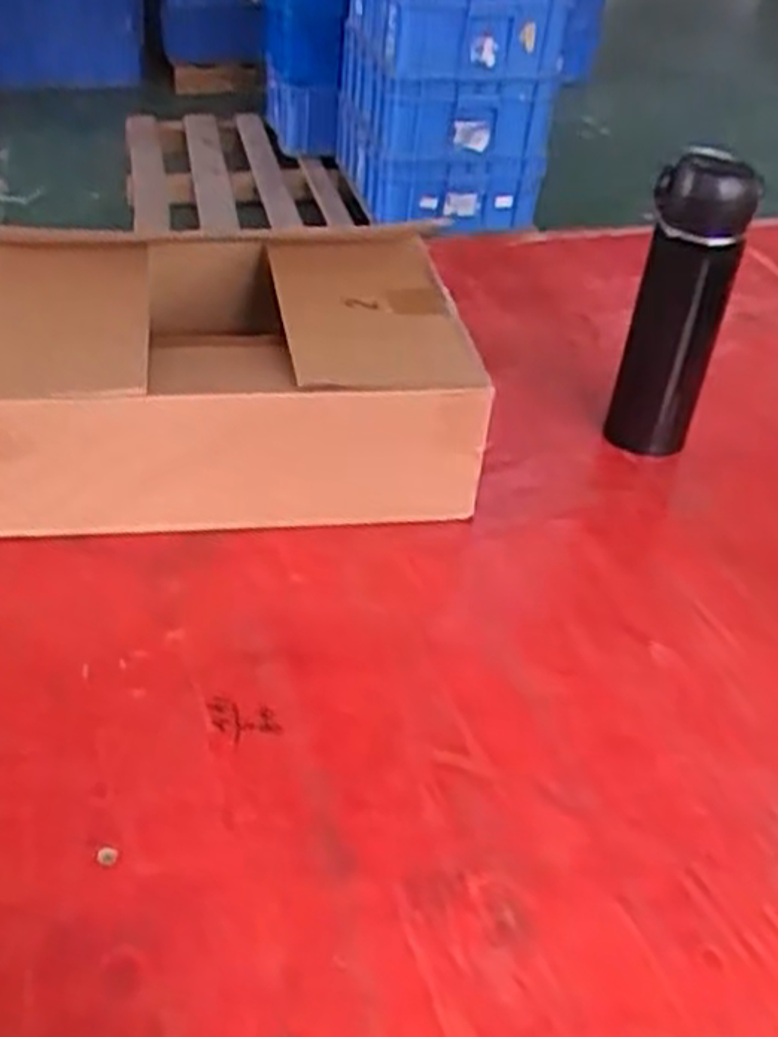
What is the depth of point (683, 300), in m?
0.741
